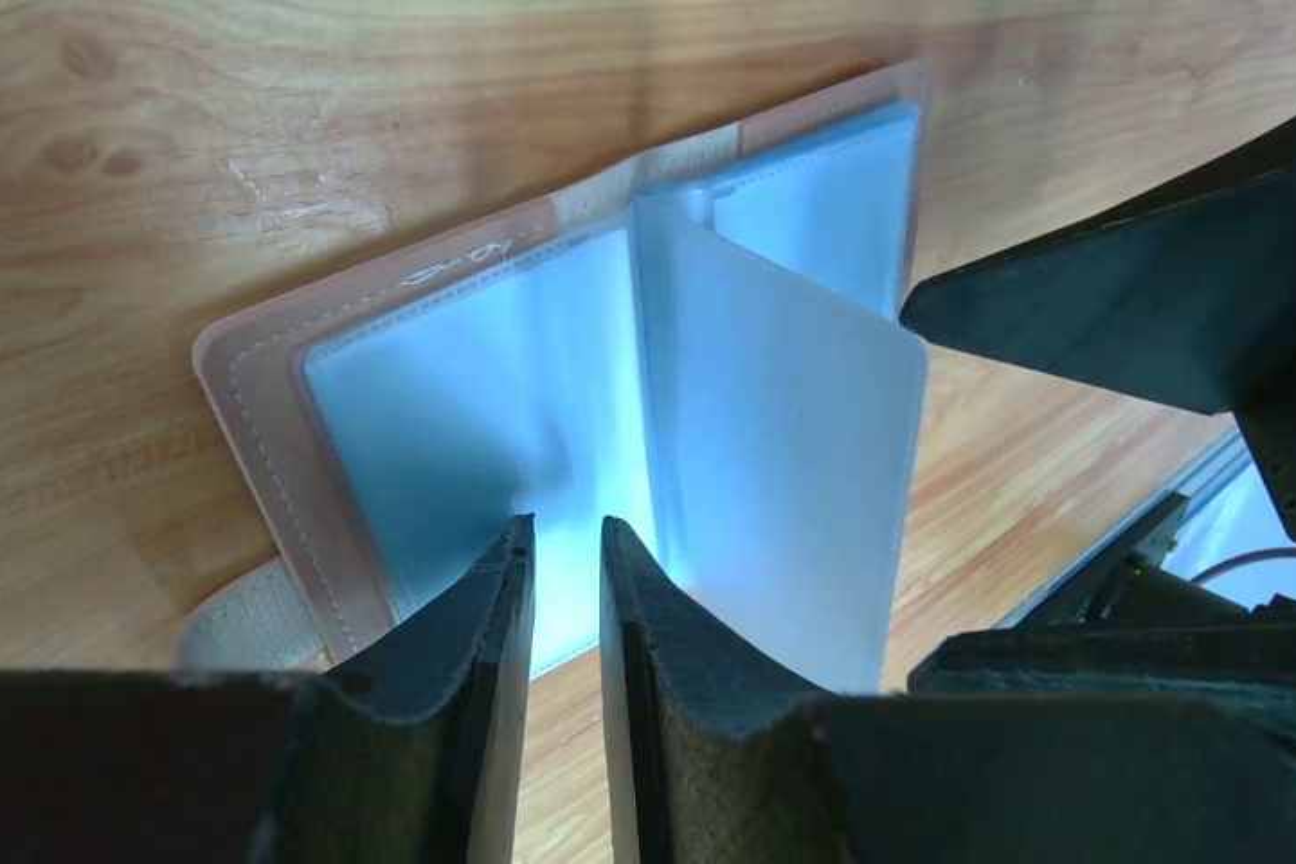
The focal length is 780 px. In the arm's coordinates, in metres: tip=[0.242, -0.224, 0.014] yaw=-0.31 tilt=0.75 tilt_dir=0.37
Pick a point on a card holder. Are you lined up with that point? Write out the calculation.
Card holder: at (629, 355)
Spot straight below the gripper: (541, 513)
Offset right in the image ~ 0.020 m
Offset up in the image ~ 0.029 m
Image right, in the arm's axes = (cos(yaw), sin(yaw)) = (cos(-0.31), sin(-0.31)) = (0.952, -0.305)
Image up, in the arm's axes = (-sin(yaw), cos(yaw)) = (0.305, 0.952)
Move = offset right * image right + offset up * image up = 0.020 * (0.952, -0.305) + 0.029 * (0.305, 0.952) = (0.028, 0.022) m
New position = tip + move = (0.242, -0.224) + (0.028, 0.022) = (0.270, -0.202) m
Length of the move = sqrt(0.028**2 + 0.022**2) = 0.036 m
Lined up (within 0.02 m)? 0.036 >= 0.02, so no
